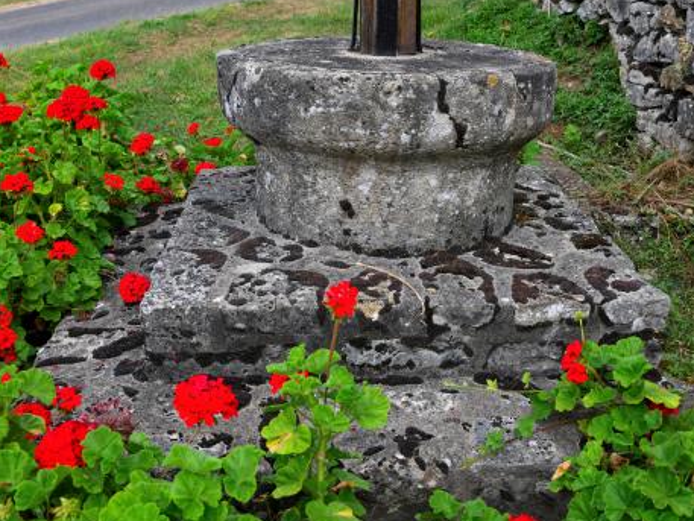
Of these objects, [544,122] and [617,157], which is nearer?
[544,122]

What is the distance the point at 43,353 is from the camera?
2.79m

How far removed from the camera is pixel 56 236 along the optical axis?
314cm

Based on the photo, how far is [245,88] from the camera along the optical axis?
9.24 feet

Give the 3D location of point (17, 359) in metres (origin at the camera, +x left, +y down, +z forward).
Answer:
(1.11, 0.33, 2.89)

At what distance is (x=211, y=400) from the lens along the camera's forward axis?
174 cm

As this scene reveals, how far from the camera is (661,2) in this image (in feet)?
17.0

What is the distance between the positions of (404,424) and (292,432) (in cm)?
66

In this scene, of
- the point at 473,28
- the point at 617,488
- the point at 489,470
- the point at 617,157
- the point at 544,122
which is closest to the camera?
the point at 617,488

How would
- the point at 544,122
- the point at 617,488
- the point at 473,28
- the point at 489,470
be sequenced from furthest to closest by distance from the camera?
the point at 473,28 > the point at 544,122 > the point at 489,470 > the point at 617,488

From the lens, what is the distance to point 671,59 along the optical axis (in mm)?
4979

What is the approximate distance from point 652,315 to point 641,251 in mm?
1414

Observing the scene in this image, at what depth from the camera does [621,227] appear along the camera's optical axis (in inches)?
165

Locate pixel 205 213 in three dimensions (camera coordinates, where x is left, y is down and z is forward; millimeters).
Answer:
(554, -186, 3319)

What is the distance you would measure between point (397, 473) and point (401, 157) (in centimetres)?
102

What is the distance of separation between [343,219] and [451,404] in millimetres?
774

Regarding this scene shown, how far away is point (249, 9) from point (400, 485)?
370 inches

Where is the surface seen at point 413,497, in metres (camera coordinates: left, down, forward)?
(-0.18, 0.65, 2.28)

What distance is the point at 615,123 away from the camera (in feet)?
17.8

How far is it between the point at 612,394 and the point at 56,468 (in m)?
1.28

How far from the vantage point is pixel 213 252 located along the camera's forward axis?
2961mm

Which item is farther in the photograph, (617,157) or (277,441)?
(617,157)

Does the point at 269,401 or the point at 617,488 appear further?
the point at 269,401
